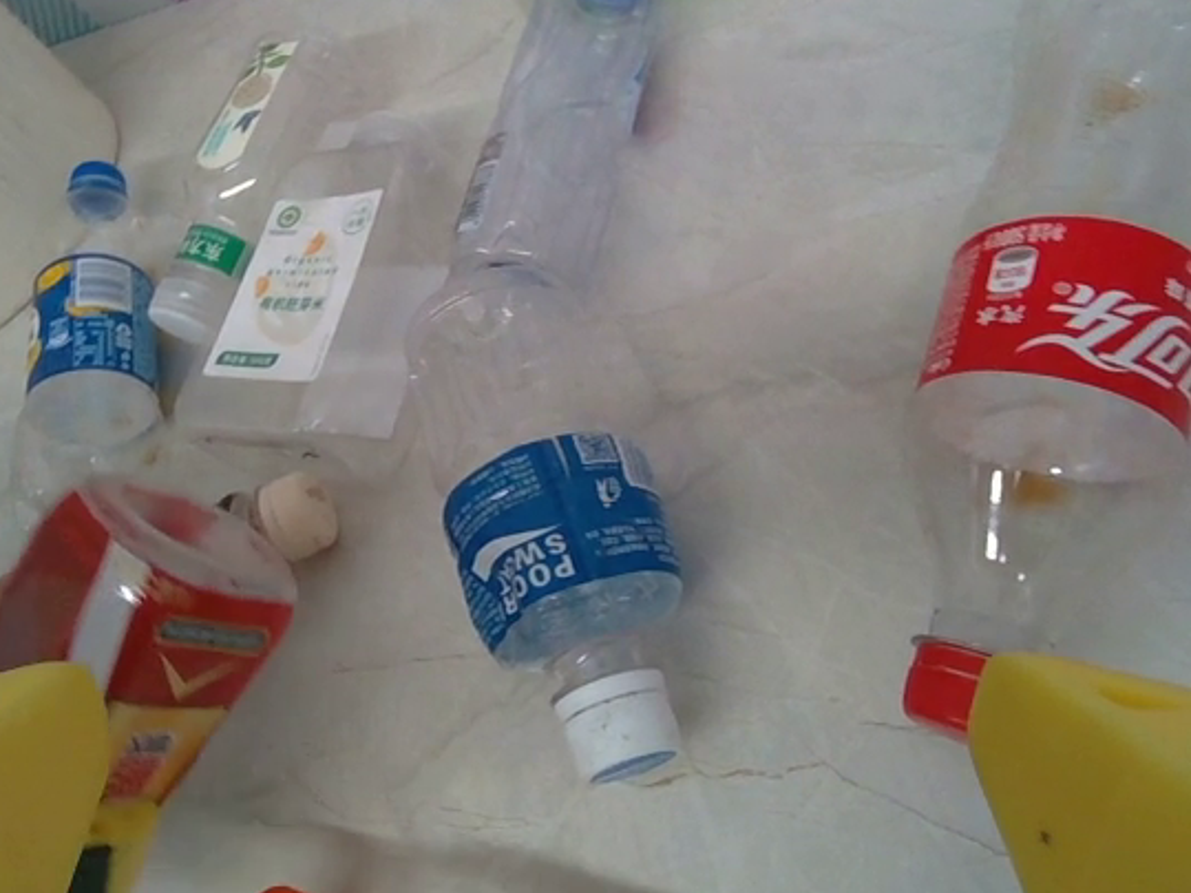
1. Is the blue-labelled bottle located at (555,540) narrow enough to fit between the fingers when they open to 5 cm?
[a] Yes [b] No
[b]
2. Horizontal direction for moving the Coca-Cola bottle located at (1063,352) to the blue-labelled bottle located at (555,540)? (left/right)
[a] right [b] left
[b]
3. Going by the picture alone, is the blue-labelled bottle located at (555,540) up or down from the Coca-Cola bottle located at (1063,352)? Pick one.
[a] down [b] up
[a]
